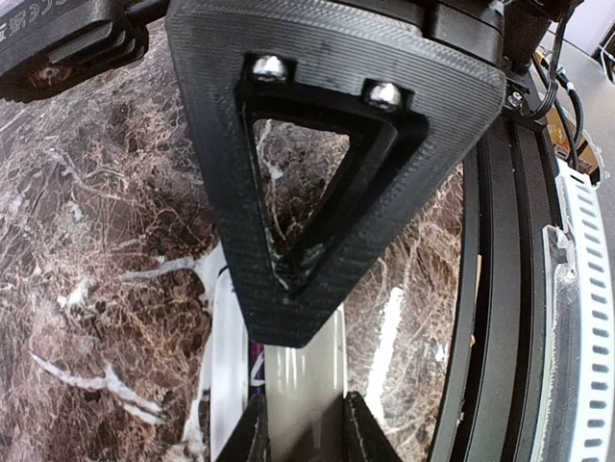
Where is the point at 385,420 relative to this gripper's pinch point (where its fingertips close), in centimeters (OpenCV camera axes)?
(3.2, 2.1, 2.3)

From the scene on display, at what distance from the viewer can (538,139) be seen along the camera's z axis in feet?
0.665

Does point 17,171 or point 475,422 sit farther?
point 17,171

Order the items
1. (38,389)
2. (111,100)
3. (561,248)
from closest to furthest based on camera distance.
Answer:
(38,389) < (561,248) < (111,100)

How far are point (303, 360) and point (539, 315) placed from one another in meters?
0.133

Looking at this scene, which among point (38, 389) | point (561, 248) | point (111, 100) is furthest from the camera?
point (111, 100)

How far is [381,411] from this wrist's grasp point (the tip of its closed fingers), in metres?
0.043

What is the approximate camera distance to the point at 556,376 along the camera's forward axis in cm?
12.1

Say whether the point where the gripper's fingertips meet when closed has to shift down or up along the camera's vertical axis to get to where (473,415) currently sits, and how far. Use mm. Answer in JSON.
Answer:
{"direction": "down", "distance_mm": 27}

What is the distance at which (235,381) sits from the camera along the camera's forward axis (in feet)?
0.337

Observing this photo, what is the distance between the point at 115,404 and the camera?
0.108 m

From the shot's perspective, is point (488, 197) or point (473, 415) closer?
point (473, 415)

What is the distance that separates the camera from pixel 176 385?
11.5 cm

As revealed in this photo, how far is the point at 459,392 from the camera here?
0.121m

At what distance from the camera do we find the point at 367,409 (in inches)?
3.10

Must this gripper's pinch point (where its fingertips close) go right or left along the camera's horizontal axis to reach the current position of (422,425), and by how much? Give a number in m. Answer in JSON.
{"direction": "right", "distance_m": 0.049}

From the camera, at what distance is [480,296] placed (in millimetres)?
146

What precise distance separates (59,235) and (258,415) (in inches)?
5.38

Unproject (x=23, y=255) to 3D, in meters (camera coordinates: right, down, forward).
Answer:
(-0.146, 0.012, 0.131)

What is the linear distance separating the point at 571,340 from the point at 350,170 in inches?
6.35

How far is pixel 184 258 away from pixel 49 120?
15.6cm

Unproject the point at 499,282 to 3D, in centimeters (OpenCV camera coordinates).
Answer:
(10.1, 2.5, 14.5)

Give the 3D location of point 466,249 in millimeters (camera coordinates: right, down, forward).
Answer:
(85, 9, 153)

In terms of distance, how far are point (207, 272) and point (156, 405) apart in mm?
61

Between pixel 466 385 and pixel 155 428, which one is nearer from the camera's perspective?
pixel 155 428

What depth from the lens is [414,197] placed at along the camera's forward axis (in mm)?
63

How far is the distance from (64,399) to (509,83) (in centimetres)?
34.6
